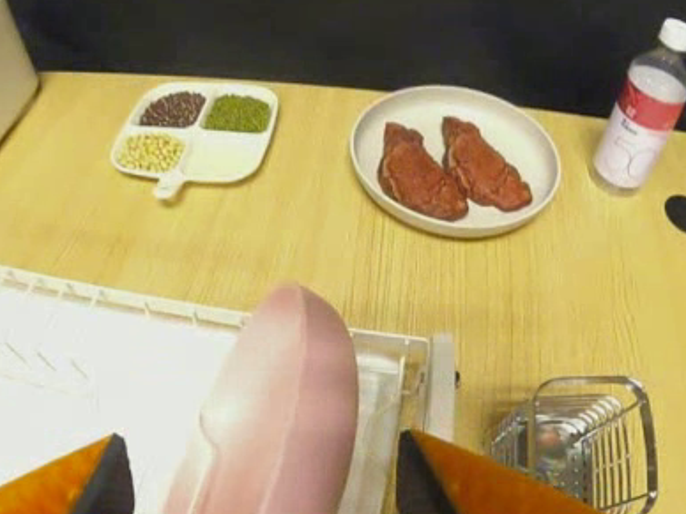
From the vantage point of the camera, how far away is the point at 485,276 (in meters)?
0.432

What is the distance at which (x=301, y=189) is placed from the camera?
0.486 meters

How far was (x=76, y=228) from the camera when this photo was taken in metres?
0.453

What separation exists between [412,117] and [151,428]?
1.266 ft

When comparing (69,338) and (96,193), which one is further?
(96,193)

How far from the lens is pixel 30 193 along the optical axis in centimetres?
47.8

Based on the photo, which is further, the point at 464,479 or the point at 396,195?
the point at 396,195

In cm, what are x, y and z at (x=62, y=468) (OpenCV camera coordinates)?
(-6.4, 6.0, 11.8)

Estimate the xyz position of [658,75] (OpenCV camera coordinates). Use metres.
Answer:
(0.261, -0.159, 0.397)

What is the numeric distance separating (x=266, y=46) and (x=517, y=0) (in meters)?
0.290

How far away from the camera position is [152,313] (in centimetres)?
39.3

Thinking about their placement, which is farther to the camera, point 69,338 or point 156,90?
point 156,90

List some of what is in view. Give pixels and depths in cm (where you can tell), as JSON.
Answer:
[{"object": "desk", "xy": [665, 311], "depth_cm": 40.9}, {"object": "wire basket", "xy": [587, 444]}, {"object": "divided dish", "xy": [195, 131], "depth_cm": 51.6}, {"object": "bottle", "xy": [642, 108], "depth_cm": 41.7}, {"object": "pink plate", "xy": [260, 470]}]

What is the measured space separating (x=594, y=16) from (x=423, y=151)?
26.0 centimetres

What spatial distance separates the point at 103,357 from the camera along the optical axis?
0.374 meters

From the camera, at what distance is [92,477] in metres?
0.116

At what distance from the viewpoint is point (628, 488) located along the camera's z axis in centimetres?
29.2

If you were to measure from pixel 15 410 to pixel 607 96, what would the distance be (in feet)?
2.194
